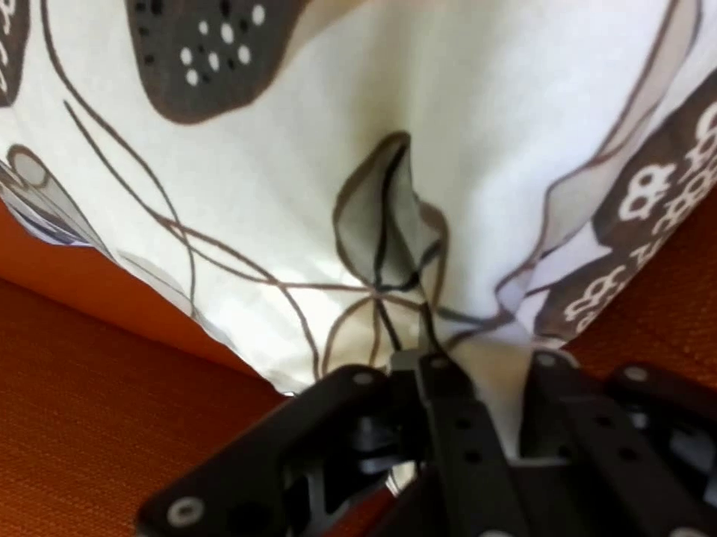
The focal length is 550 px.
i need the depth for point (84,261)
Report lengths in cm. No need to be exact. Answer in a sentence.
The estimated depth of point (84,261) from the camera is 40 cm.
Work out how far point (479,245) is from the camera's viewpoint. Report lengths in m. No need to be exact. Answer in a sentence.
The distance from the camera to point (479,245) is 0.12 m.
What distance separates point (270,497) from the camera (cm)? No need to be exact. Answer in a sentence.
From the lens, point (270,497) is about 9 cm away.
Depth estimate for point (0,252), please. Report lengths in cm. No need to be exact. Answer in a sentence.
Along the camera's viewing axis, point (0,252) is 41 cm out.
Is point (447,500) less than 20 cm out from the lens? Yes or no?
yes
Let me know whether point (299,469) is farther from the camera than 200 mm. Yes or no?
no
